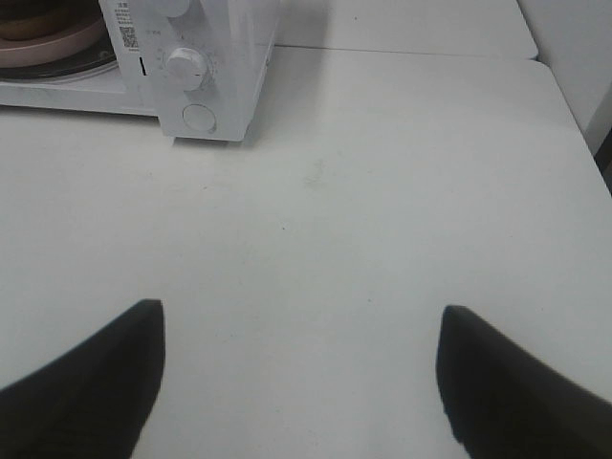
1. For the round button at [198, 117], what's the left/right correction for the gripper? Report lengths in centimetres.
10.6 to the left
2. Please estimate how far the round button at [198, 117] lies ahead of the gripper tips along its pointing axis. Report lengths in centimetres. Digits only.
41.5
